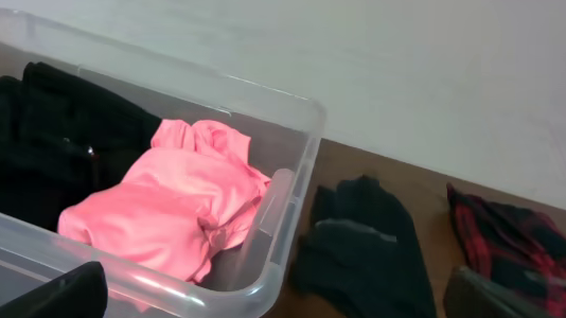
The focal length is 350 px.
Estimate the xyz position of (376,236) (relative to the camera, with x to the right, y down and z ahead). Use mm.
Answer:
(95, 79, 349)

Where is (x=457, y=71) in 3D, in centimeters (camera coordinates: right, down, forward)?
(27.2, -13.6, 54.3)

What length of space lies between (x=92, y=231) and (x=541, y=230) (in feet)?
1.676

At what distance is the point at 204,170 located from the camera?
1.032 feet

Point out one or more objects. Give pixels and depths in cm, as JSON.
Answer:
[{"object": "plaid shirt", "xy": [532, 253], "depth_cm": 39.3}, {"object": "dark garment", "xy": [369, 253], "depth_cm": 32.6}]

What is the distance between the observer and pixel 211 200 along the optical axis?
0.293 metres

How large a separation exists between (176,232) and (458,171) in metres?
0.529

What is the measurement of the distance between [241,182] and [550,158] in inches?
21.71

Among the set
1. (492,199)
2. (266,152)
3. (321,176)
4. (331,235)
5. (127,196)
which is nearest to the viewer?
(127,196)

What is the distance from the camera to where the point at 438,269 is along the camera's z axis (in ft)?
1.259

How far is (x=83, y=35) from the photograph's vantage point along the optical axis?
0.379 metres

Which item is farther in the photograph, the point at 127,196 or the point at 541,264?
the point at 541,264

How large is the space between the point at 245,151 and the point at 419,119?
364 mm

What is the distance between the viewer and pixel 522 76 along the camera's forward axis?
0.532 metres

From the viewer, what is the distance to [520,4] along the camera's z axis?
49.4 cm

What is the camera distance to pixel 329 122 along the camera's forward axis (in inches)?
23.99

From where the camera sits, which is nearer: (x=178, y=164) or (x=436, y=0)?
(x=178, y=164)

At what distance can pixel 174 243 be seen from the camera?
0.820ft
